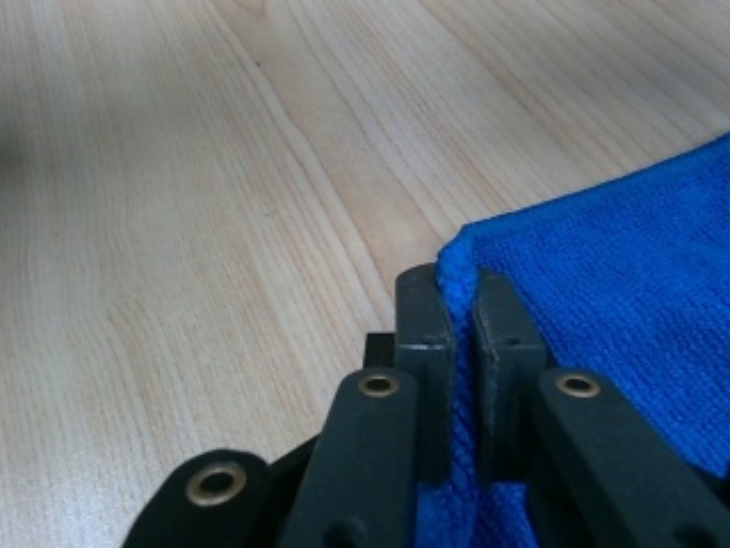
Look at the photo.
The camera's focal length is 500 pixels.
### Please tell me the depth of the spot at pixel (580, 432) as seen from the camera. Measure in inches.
2.3 inches.

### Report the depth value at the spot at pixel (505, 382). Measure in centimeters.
7.5 centimeters.

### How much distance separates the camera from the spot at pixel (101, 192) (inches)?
6.1 inches.

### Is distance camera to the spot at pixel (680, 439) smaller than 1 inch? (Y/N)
N.

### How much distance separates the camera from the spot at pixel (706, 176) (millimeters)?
127 millimeters.

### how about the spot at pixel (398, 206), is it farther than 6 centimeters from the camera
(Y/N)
Y.

